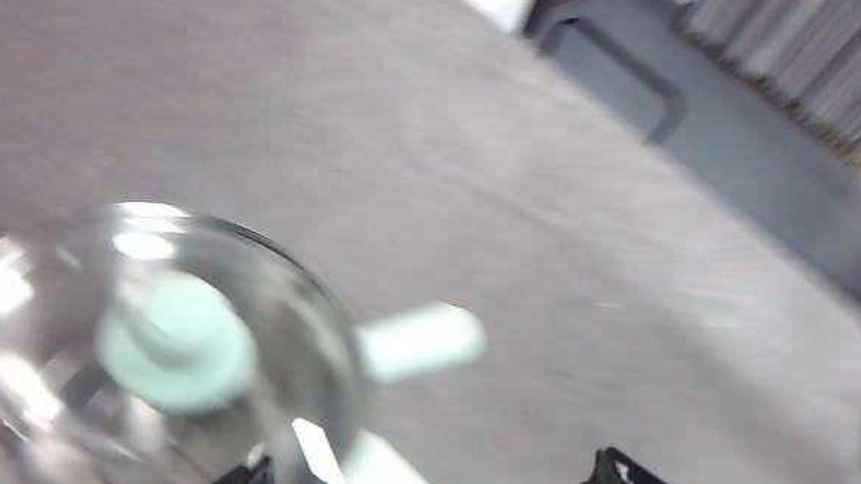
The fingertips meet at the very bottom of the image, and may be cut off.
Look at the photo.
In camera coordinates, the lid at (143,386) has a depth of 24.1 cm.
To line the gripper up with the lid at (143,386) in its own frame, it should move 10.5 cm to the left and 3.9 cm down.
